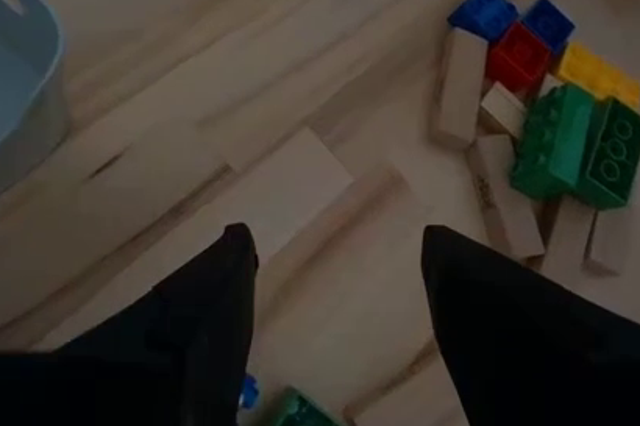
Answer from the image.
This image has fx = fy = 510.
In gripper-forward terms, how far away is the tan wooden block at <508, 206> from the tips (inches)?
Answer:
6.9 in
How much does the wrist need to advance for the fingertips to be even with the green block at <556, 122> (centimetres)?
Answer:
18.3 cm
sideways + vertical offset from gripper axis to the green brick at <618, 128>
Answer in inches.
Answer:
right: 7.5 in, down: 1.2 in
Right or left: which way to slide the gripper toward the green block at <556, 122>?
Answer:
right
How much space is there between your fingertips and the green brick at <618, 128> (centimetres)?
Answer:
28.3 cm
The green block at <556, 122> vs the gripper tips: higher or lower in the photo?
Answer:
higher
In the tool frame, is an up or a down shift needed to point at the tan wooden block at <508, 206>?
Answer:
down
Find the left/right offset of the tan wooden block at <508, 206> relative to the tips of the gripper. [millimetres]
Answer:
right: 113 mm
